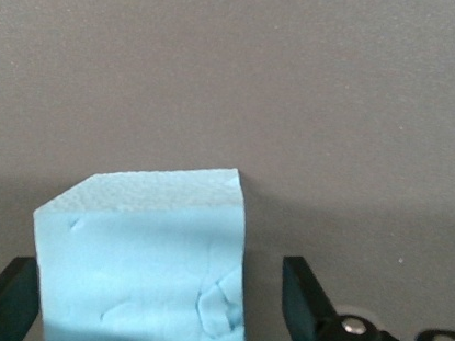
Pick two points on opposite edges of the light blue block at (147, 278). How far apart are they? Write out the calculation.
Physical size ≈ 5.4 cm
Edge pixels: (40, 281), (242, 276)
Apparent size = sqrt((242 - 40)^2 + (281 - 276)^2) = 202 px
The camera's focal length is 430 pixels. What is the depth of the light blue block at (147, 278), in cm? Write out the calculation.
Depth = focal length * physical size / apparent size = 430 * 5.4 / 202 = 11.5 cm
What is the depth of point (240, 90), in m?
0.17
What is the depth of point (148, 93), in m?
0.17
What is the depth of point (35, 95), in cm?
17.3
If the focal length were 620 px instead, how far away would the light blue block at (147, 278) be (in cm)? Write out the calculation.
Depth = focal length * physical size / apparent size = 620 * 5.4 / 202 = 16.6 cm
